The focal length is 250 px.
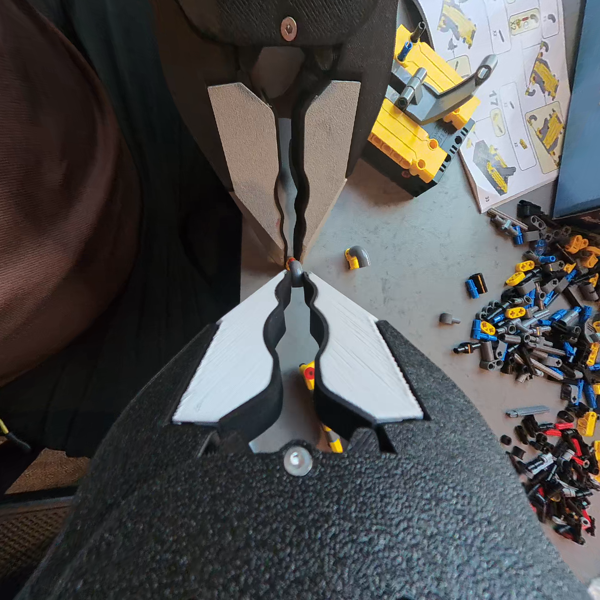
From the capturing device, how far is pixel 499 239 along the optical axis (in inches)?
8.46

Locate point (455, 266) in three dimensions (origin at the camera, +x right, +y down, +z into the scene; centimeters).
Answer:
(12.8, -2.8, 20.7)

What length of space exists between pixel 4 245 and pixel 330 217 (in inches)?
7.59

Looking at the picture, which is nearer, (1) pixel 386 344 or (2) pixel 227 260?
(1) pixel 386 344

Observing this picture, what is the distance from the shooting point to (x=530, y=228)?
217mm

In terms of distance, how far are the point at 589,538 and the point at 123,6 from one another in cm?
65.6

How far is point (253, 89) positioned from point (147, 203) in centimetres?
20.2

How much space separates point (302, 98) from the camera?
11.4 centimetres

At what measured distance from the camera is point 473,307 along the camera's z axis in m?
0.211

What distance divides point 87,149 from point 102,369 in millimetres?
181

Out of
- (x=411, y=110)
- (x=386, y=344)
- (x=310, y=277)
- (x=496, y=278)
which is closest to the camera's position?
(x=386, y=344)

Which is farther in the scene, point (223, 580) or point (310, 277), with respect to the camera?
point (310, 277)

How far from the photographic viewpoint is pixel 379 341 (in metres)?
0.088

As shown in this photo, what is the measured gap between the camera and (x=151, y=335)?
0.243 m

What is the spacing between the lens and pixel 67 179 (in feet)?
0.533

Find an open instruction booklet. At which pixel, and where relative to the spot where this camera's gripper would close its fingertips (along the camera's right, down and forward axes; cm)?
[506,97], offset (17.3, -15.5, 5.7)

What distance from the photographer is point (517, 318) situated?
0.211 m

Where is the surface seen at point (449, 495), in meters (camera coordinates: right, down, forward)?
(0.028, 0.036, 0.047)
